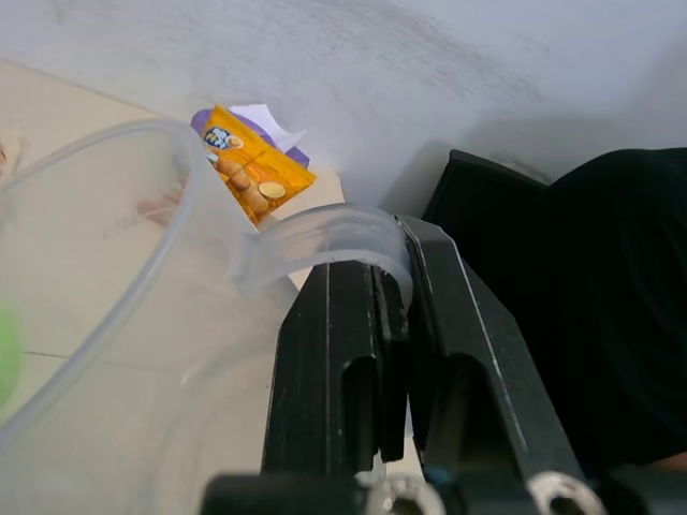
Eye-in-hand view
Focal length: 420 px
**Is pixel <272, 58> in front of pixel <487, 294>, as seen from the camera? Return a boolean.**
false

**Estimate depth: pixel <454, 59>. [mm] Reply in plain English.**
It's roughly 579 millimetres from the lens.

**I want to know how far pixel <265, 74> is from the camera. [mm] Reply in plain English.**
545 millimetres or so.

**distance pixel <464, 131> and pixel <272, 58>
[mm] Reply in plain English.**
About 312 millimetres, straight-line.

**Say the depth of pixel <398, 186>. [mm] Reply in plain English.**
About 700 millimetres.

